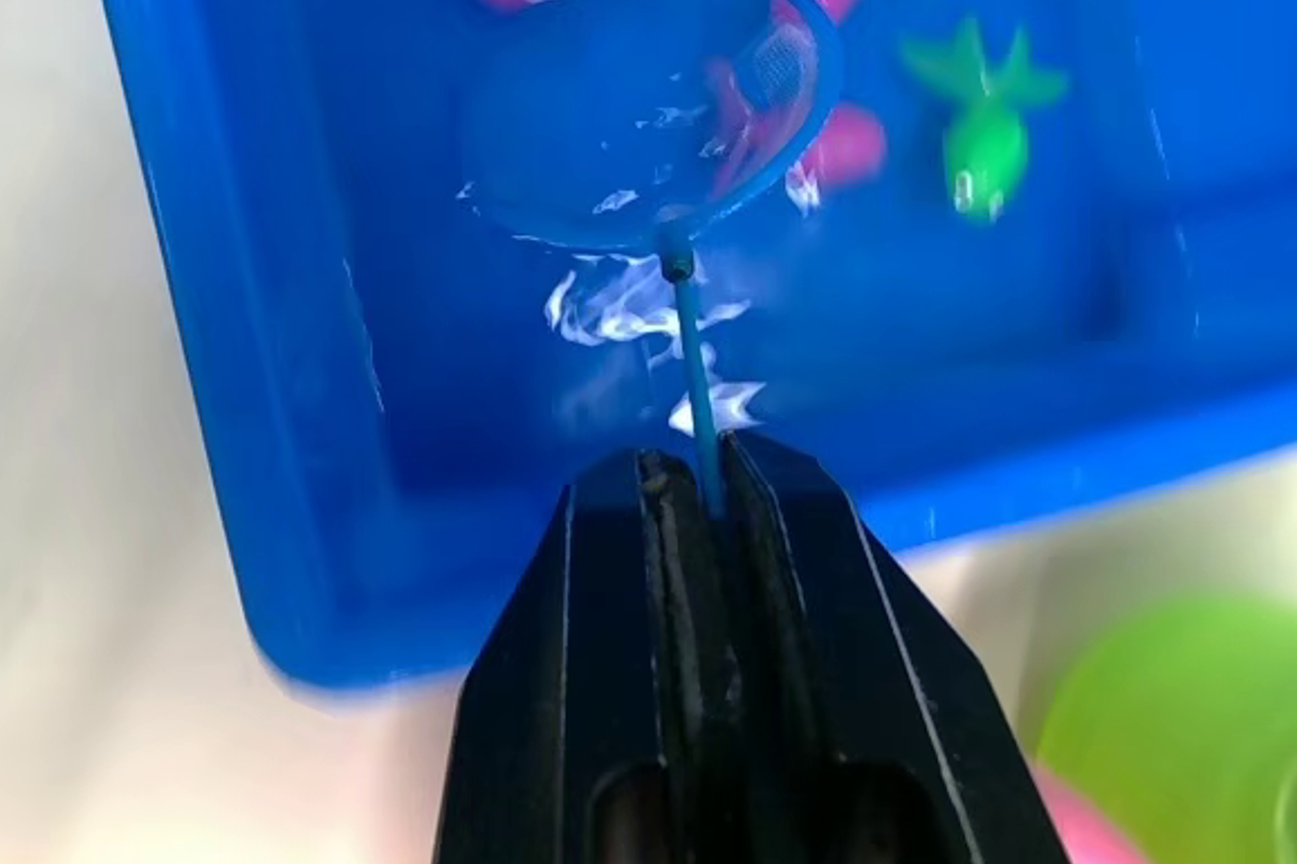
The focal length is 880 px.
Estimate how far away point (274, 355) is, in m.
0.110
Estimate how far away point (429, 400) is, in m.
0.169
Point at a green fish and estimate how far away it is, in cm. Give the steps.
Location: (986, 142)
Endpoints: (966, 18), (1022, 175)
Span in the image = sqrt((1022 - 966)^2 + (175 - 18)^2) = 167 px
Physical span: about 3.6 cm
Distance = focal length * physical span / span in the image = 880 * 3.6 / 167 = 19.0 cm
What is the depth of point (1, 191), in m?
0.169
